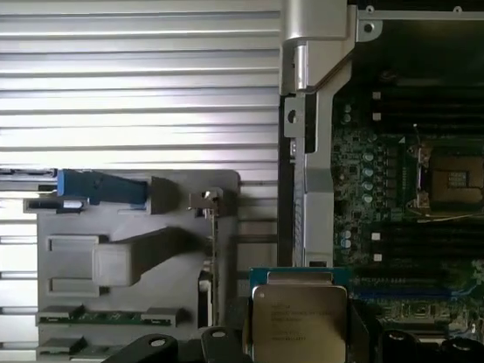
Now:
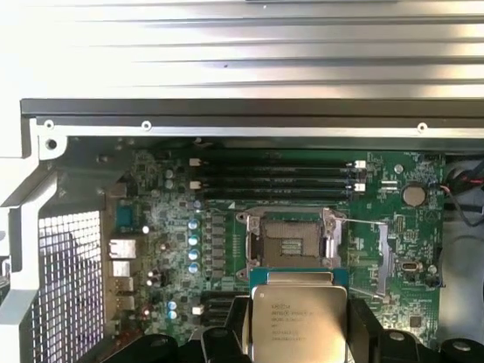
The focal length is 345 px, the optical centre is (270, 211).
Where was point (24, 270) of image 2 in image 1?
[316, 152]
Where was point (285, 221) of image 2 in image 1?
[452, 154]
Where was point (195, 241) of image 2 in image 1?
[371, 172]
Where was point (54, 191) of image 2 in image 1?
[347, 81]
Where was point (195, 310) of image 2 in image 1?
[374, 235]
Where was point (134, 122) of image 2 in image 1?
[444, 7]
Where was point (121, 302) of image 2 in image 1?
hidden
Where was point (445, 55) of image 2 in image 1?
out of view
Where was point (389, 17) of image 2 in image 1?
out of view
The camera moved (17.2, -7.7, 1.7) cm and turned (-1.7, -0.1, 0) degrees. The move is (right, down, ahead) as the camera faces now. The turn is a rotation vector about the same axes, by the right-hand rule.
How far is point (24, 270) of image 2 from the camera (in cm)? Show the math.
Same point in image 1: (316, 152)
Lens distortion: small
Without the rotation = (316, 152) rotated by (1.7, 0.1, 0) degrees = (317, 141)
Parallax in x = 317 - 24 = 293 px
Pixels from centre = 317 - 270 = 47 px
Depth = (focal length * move right - pixels from centre * move ahead) / parallax = (345 * 17.2 - 47 * 1.7) / 293 = (5934 - 79.9) / 293 = 5854.1 / 293 = 20.0 cm
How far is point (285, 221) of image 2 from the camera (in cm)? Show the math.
Same point in image 1: (452, 154)
Lens distortion: small
Without the rotation = (452, 154) rotated by (1.7, 0.1, 0) degrees = (454, 143)
Parallax in x = 454 - 285 = 169 px
Pixels from centre = 454 - 270 = 184 px
Depth = (focal length * move right - pixels from centre * move ahead) / parallax = (345 * 17.2 - 184 * 1.7) / 169 = (5934 - 312.8) / 169 = 5621.2 / 169 = 33.3 cm
